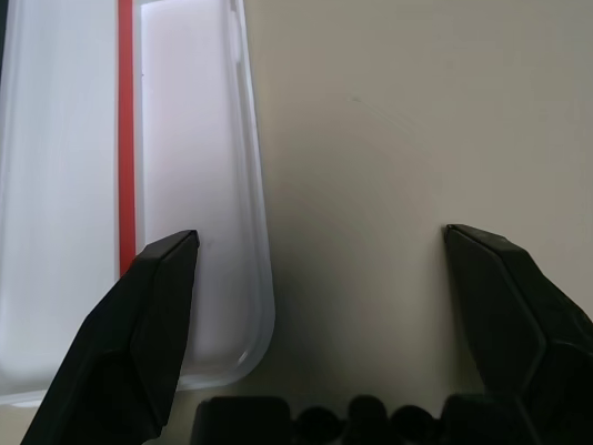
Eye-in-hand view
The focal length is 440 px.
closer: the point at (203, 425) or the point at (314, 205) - the point at (203, 425)
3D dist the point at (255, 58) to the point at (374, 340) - 95 millimeters
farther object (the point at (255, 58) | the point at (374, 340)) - the point at (255, 58)
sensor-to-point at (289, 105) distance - 135 millimeters
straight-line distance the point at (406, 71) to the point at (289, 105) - 37 millimeters
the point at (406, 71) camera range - 134 millimeters
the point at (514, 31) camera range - 134 millimeters
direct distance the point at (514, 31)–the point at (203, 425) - 138 millimeters
